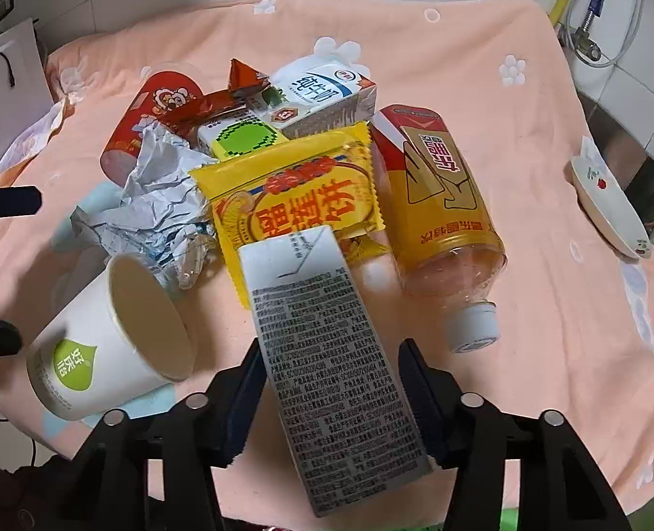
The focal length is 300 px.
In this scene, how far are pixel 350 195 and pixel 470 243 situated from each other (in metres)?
0.063

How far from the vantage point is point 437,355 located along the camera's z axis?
0.522 ft

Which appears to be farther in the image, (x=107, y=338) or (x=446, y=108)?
(x=446, y=108)

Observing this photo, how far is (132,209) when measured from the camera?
0.158m

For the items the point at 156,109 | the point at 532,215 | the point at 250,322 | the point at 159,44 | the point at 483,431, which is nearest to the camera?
the point at 483,431

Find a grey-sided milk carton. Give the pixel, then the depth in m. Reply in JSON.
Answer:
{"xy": [332, 366], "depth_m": 0.091}

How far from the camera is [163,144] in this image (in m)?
0.174

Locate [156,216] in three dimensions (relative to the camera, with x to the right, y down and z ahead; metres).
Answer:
(-0.110, -0.032, 0.166)

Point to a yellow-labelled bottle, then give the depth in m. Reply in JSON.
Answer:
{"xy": [438, 203], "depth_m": 0.144}

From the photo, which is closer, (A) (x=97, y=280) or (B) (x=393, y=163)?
(A) (x=97, y=280)

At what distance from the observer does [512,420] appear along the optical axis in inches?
2.55

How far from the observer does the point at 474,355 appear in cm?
15.9

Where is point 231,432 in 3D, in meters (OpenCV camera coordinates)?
(-0.026, 0.045, 0.068)

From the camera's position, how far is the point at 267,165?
13.5cm

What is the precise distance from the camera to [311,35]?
0.319 metres

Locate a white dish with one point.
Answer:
(611, 203)

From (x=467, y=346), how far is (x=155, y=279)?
0.166 metres

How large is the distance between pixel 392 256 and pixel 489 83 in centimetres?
29.6

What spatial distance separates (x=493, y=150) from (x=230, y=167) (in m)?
0.300

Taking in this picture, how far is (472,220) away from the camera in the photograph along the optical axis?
13.8 cm
